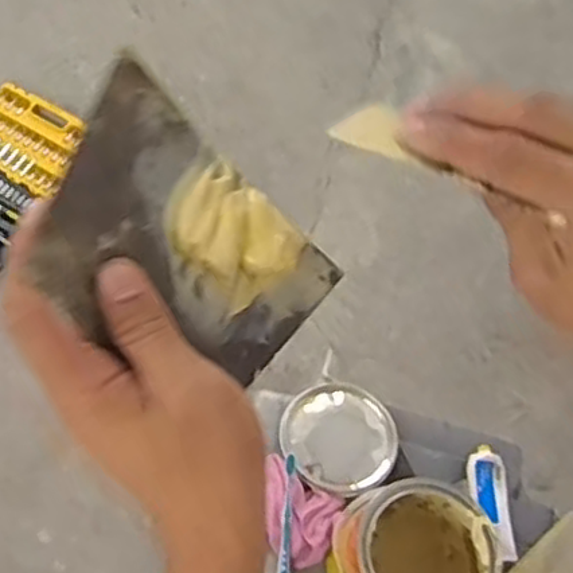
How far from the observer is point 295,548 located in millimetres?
1054

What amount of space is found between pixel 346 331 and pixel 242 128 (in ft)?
1.923

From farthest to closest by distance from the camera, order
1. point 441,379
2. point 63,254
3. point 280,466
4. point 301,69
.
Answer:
point 301,69 > point 441,379 > point 280,466 > point 63,254

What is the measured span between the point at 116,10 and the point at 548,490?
1.451 metres

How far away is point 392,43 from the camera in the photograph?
2.073 metres

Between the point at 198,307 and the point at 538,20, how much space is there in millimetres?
1987

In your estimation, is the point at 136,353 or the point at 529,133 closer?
the point at 136,353

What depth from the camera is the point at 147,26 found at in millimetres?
2061

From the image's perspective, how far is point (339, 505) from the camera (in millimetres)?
1079

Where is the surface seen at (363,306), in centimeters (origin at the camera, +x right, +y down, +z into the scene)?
(15.2, 4.0, 172.2)

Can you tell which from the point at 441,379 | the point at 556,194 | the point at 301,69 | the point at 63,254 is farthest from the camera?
the point at 301,69

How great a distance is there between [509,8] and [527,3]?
0.157 ft

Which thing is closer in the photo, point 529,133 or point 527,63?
point 529,133

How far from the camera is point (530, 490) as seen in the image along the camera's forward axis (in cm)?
160.1

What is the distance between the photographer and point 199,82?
200.9 cm

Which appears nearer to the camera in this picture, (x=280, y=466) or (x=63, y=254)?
(x=63, y=254)

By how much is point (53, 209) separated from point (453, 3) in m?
2.020

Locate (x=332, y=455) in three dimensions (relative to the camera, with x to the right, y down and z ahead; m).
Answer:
(0.062, 0.232, 1.164)

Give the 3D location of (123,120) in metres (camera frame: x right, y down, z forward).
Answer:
(-0.064, -0.065, 0.326)

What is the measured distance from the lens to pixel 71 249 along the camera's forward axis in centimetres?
31.3

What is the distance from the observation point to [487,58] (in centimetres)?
207.8

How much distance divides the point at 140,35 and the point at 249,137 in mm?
373

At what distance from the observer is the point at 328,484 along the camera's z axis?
1089mm
